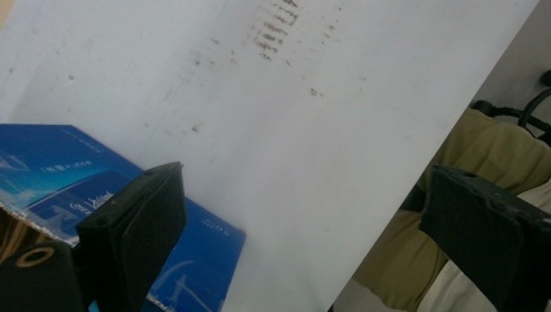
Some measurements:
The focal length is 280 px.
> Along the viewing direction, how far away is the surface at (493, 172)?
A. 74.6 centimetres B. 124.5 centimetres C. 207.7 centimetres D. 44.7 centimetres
D.
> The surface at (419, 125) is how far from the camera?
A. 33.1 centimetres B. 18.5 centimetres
A.
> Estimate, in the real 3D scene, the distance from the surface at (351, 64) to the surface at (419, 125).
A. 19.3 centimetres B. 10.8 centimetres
B.
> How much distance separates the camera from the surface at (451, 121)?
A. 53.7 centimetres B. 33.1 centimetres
B.
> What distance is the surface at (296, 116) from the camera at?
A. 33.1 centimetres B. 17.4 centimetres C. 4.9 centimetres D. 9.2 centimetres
A.
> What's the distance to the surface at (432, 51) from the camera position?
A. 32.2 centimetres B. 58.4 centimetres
A.
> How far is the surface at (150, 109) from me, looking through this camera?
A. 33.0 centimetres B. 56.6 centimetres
A.
